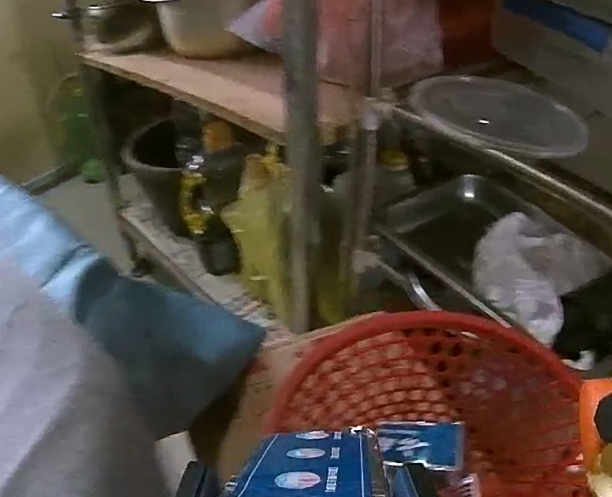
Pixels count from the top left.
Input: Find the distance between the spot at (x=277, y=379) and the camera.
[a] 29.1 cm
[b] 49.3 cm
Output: [b] 49.3 cm
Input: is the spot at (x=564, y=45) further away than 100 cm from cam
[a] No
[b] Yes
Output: [a] No
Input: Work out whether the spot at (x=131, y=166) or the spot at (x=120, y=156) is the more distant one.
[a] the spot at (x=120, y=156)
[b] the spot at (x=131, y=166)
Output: [a] the spot at (x=120, y=156)
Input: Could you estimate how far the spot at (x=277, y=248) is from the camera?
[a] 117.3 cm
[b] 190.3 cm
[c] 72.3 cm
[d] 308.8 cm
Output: [c] 72.3 cm
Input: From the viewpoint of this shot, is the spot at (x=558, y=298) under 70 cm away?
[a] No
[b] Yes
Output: [b] Yes
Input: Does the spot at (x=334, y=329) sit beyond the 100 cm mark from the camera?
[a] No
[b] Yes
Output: [a] No
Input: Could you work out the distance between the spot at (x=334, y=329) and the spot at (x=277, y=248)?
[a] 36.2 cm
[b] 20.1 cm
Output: [b] 20.1 cm
